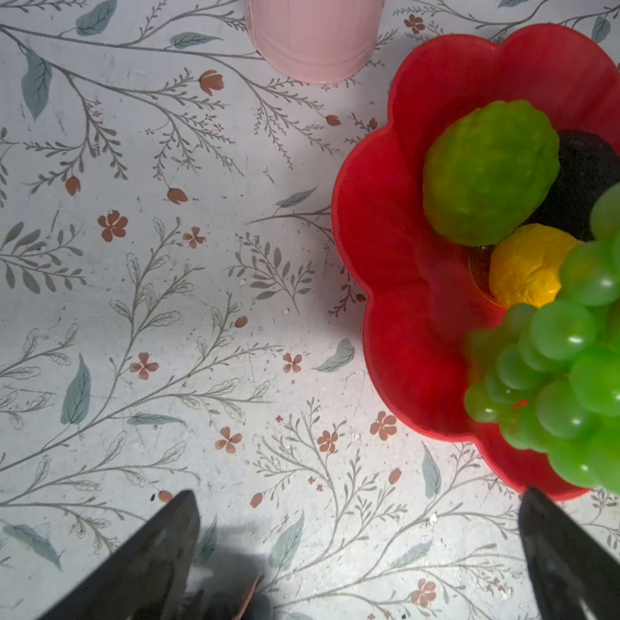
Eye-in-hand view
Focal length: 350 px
Measured from the gripper's fingertips, the farther of the red bowl @ x=551, y=67 and the yellow fruit @ x=527, y=257 is the red bowl.
In the image, the sideways direction toward the pink cup for the gripper is left.
The way the pink cup must go, vertically in the frame, to land at the yellow fruit @ x=527, y=257 is down.
